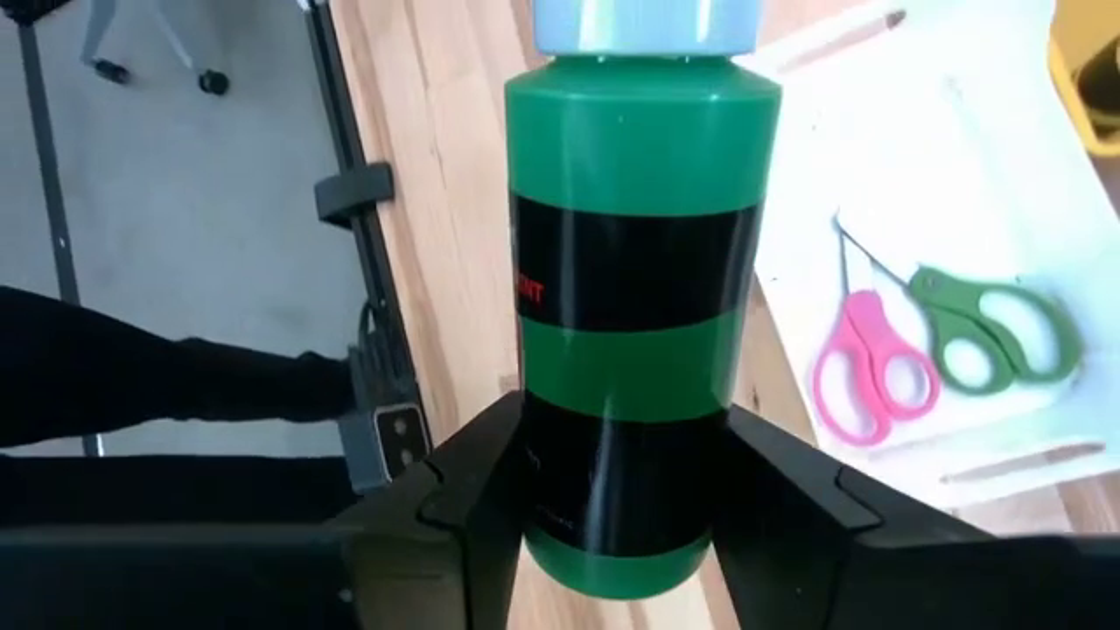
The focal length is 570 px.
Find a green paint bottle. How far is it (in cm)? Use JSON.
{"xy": [643, 119], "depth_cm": 5.8}
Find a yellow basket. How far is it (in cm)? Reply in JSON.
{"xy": [1078, 35], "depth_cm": 23.0}
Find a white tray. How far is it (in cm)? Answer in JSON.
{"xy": [928, 137], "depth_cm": 28.8}
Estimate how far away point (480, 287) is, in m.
0.358
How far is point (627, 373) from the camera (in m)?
0.071
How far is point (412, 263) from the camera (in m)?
0.373
